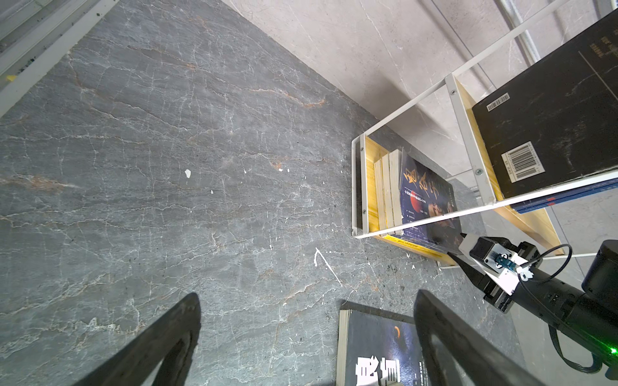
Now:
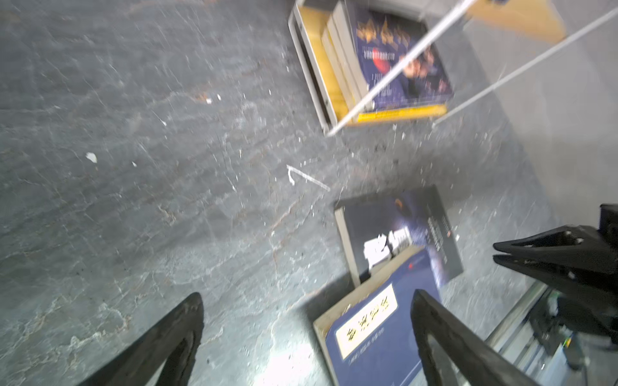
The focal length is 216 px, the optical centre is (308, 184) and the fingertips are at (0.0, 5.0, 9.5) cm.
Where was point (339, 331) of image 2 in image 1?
out of view
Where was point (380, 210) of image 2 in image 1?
[380, 330]
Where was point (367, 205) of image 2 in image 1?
[370, 318]
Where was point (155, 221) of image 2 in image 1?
[204, 245]
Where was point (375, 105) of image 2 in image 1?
[403, 234]
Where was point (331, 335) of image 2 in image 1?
out of view
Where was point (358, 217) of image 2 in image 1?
[359, 327]
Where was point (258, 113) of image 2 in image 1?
[310, 195]
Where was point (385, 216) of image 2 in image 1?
[382, 338]
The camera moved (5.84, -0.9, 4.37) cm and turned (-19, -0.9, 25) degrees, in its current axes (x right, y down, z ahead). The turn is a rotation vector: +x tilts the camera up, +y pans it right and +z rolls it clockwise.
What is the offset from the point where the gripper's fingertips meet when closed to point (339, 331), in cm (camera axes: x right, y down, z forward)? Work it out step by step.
Match in image 1: out of view, so can't triangulate
Depth by eye ~ 22.5 cm
Right of the camera ~ 3.3 cm
Down from the camera ~ 14.3 cm
From the fingertips = (right, down, depth) - fingertips = (3.3, 14.3, 22.5) - (0.0, 5.0, 9.5) = (3.3, 9.3, 13.0) cm
Is that point where the fingertips would close? no
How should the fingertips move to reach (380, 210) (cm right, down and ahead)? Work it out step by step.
Match in image 1: (380, 330)
Lens distortion: small, but non-square pixels can throw off triangulation
Depth by eye ~ 31.1 cm
Right of the camera ~ 10.4 cm
Down from the camera ~ 3.4 cm
From the fingertips = (right, down, depth) - fingertips = (10.4, 3.4, 31.1) - (0.0, 5.0, 9.5) = (10.4, -1.6, 21.6) cm
Is that point where the fingertips would close? no
